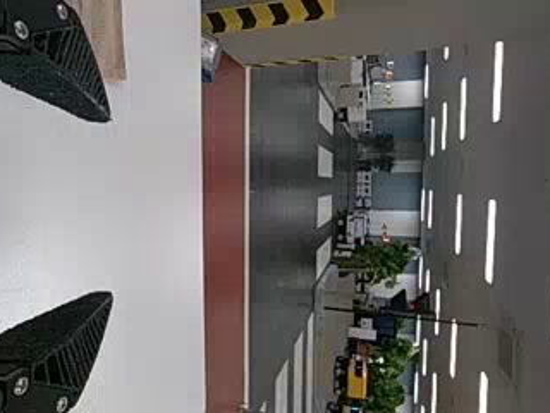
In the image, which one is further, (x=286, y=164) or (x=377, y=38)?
(x=286, y=164)

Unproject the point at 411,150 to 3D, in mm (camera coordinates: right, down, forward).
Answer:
(4185, -1717, 11687)

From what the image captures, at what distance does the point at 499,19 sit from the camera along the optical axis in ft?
7.023

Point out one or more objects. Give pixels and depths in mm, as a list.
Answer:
- towel [107, 40]: 337 mm

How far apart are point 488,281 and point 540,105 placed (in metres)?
2.755

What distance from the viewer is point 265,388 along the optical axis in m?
3.792

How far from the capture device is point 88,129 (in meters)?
0.324

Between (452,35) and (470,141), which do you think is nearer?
(452,35)

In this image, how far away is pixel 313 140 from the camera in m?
6.134

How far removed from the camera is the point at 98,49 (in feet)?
1.068

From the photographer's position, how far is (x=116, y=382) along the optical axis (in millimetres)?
366

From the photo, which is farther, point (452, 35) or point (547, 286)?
point (547, 286)

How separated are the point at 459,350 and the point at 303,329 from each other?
4.068m

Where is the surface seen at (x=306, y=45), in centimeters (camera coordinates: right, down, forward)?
(20.8, -106.6, 247.9)

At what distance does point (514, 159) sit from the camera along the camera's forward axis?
500.6cm

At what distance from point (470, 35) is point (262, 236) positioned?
2.253m

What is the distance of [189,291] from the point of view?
0.514m

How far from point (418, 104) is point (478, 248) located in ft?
18.833
